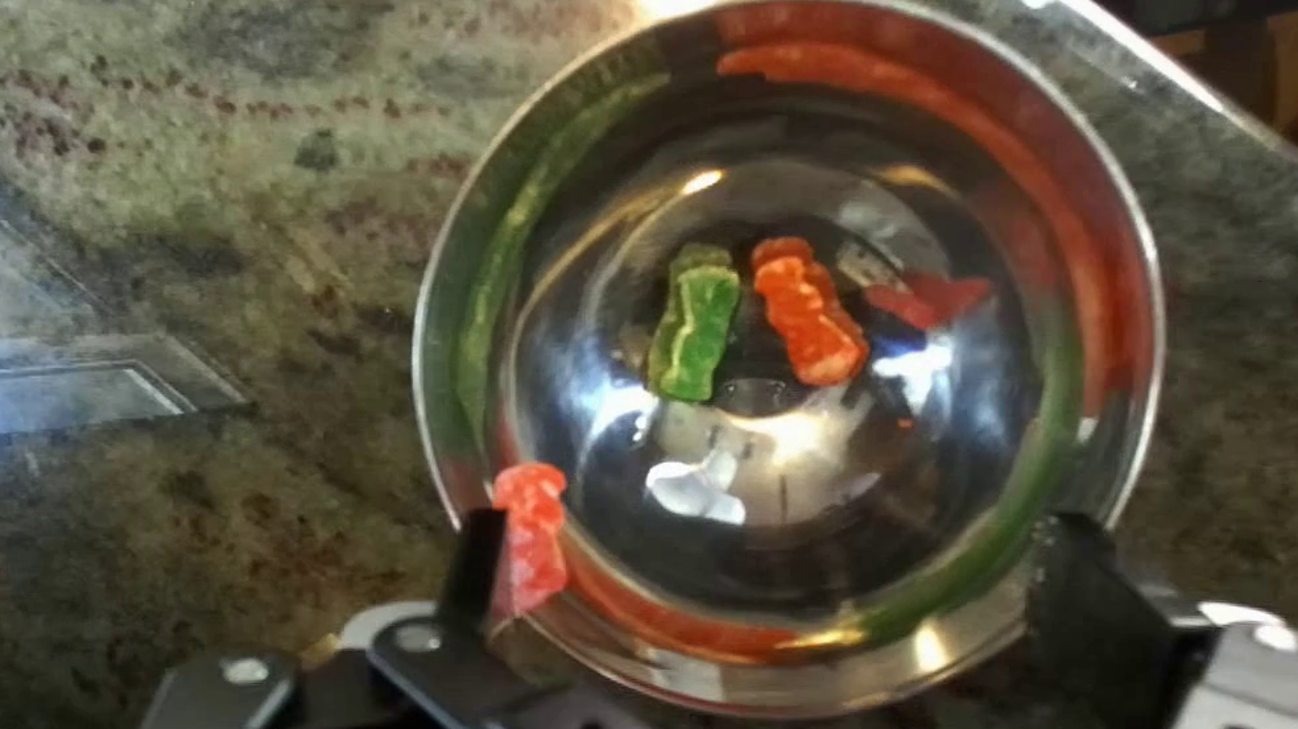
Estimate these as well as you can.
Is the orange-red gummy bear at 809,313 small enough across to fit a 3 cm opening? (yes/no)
Yes.
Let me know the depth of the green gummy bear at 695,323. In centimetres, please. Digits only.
20.3
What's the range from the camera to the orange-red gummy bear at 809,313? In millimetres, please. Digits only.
200
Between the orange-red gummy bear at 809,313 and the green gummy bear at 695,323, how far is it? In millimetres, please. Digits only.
23
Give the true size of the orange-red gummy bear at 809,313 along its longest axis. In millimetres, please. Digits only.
29
